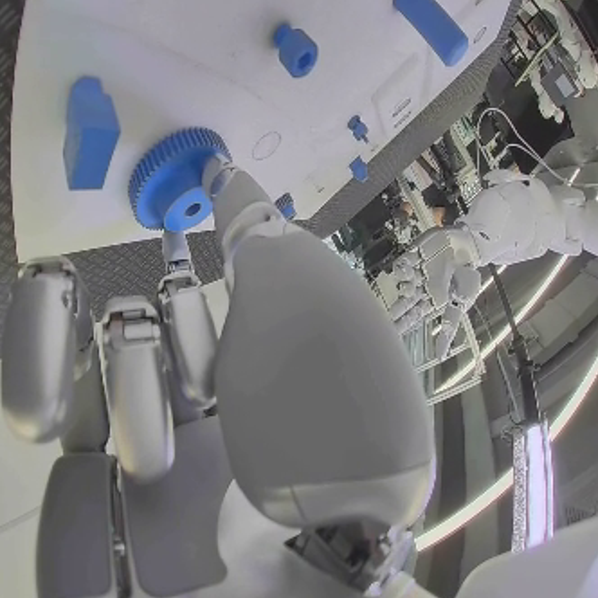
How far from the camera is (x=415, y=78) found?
18.7 cm

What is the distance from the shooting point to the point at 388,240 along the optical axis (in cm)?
173.4

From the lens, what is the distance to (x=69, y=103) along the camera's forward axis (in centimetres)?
4.2

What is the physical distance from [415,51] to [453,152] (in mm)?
692

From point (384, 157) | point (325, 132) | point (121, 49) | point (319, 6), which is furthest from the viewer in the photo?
point (384, 157)

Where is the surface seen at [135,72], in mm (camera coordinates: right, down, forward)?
(-53, -62, 54)

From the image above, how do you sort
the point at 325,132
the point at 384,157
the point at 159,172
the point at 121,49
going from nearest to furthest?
the point at 121,49 < the point at 159,172 < the point at 325,132 < the point at 384,157

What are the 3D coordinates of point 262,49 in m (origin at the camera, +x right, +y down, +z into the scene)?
(-0.010, -0.077, 0.074)

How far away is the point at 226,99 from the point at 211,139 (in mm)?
18

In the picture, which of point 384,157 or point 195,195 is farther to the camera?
point 384,157

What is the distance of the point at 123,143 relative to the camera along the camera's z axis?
0.074 metres

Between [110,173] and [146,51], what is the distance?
2.00 inches

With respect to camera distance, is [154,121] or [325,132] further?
[325,132]

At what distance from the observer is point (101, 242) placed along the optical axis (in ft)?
0.364

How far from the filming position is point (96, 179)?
0.171 ft

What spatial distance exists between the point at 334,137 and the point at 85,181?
0.205m

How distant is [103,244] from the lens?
11.3 centimetres

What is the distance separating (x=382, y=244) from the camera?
1.764m

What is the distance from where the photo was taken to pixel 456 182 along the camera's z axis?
0.710 m

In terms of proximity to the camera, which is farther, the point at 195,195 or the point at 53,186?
the point at 195,195

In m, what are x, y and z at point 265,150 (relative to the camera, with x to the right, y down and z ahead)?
(-0.021, -0.082, 0.154)

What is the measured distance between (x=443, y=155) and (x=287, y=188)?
0.776 meters

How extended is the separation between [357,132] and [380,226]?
65.34 inches
